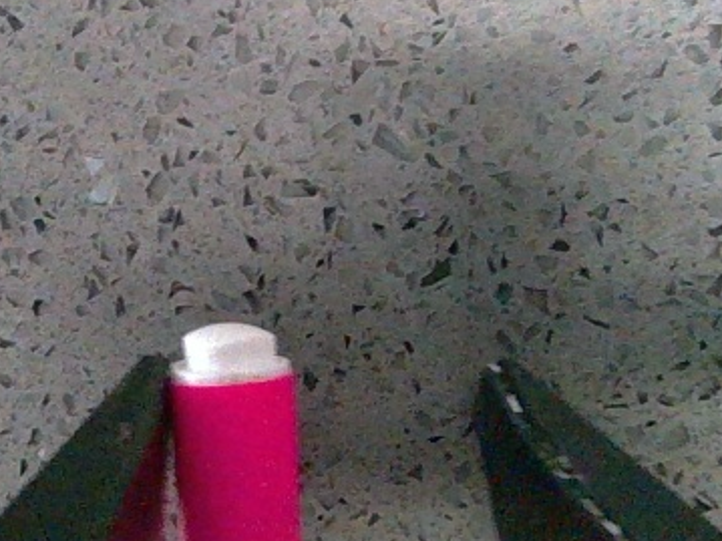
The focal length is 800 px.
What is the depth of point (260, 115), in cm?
11.1
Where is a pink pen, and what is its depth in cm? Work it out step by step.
Pixel: (232, 385)
Edges: (180, 503), (298, 497)
Apparent span = sqrt((298 - 180)^2 + (503 - 497)^2) = 118 px
Physical span: about 1.3 cm
Depth = focal length * physical span / apparent span = 800 * 1.3 / 118 = 8.8 cm
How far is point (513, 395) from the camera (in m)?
0.090
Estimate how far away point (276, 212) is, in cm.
11.1
